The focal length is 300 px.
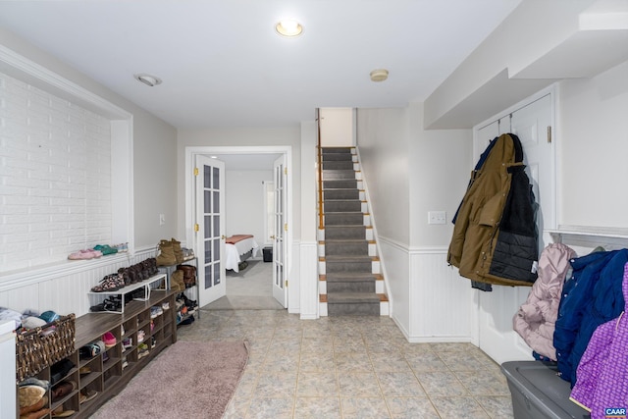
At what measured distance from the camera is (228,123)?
3.58m

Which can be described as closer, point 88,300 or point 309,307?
point 88,300

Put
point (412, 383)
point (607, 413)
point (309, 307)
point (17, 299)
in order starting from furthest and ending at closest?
1. point (309, 307)
2. point (412, 383)
3. point (17, 299)
4. point (607, 413)

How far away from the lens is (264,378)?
2332 mm

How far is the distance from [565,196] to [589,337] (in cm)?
87

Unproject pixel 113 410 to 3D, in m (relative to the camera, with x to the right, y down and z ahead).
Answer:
(-1.30, 1.30, 1.96)

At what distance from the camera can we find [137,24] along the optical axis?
169cm

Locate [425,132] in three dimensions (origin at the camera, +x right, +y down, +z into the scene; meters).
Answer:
(1.07, -0.73, 2.90)

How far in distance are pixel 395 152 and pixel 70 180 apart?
300cm

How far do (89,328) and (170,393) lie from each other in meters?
0.71

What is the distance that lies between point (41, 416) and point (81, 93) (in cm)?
208

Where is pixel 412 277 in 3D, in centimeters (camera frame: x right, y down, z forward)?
(95, 65, 293)

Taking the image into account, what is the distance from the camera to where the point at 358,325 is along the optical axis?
3.36 meters

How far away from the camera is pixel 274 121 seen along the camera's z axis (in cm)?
351

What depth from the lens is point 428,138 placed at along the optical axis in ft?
9.52

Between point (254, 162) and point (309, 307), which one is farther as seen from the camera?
point (254, 162)

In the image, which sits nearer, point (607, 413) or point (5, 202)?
point (607, 413)

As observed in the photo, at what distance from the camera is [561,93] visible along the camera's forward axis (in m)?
1.81

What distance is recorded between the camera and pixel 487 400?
2.04m

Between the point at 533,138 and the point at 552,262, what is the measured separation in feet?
2.99

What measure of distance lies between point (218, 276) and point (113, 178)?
6.64 feet

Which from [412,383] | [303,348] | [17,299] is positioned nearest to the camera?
[17,299]

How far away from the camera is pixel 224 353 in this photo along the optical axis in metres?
2.73
